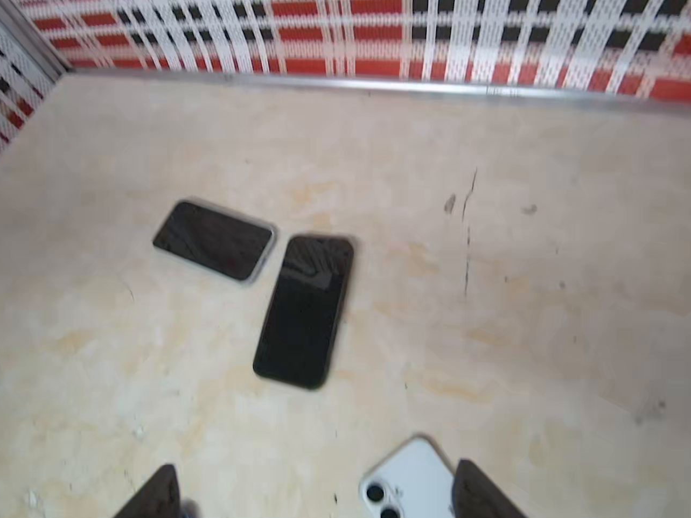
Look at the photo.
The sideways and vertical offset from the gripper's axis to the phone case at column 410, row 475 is 8cm to the right and 17cm down.
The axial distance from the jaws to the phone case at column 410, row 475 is 13cm.
